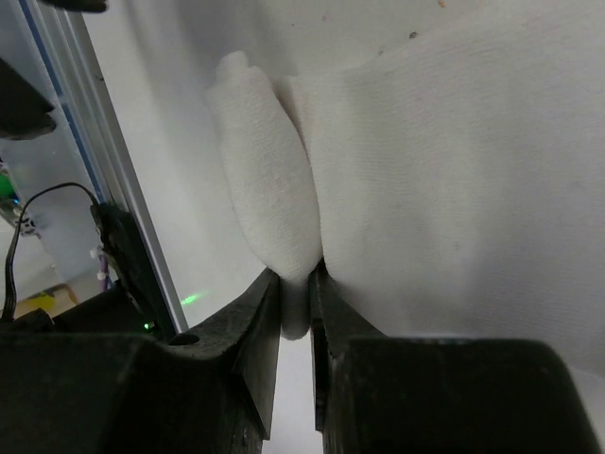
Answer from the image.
To fit around the roll, the fingers should spread 29 millimeters.
The distance from the camera to the roll is 123 millimeters.
The true length of the roll, not its pixel size, is 104 millimeters.
